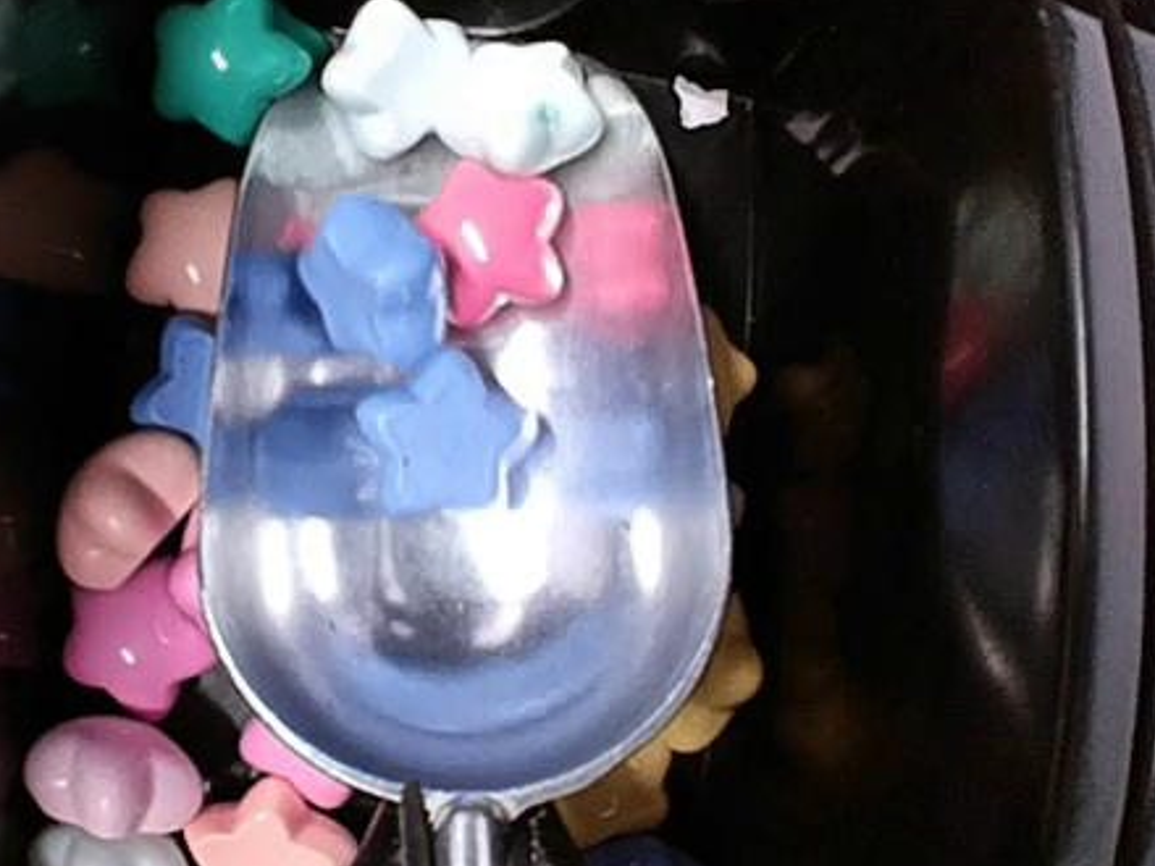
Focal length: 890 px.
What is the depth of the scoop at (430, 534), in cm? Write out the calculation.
True size: about 5.6 cm
Endpoints: (204, 552), (725, 512)
Size in the image = sqrt((725 - 204)^2 + (552 - 512)^2) = 523 px
Depth = focal length * true size / size in the image = 890 * 5.6 / 523 = 9.5 cm
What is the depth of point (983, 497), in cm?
7.5
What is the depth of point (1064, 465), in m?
0.064
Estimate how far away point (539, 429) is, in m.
0.103
